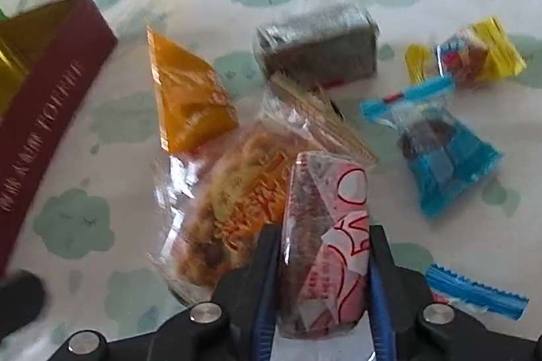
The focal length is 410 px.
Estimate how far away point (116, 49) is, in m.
0.298
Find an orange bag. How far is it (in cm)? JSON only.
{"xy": [193, 101], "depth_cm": 19.0}
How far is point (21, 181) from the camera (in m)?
0.206
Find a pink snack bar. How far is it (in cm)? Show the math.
Pixel: (325, 218)
Edge pixels: (281, 243), (368, 248)
Size in the image = sqrt((368 - 281)^2 + (248 - 243)^2) = 87 px
Physical size ≈ 2.2 cm
Depth = focal length * physical size / size in the image = 410 * 2.2 / 87 = 10.4 cm
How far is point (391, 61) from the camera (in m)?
0.227
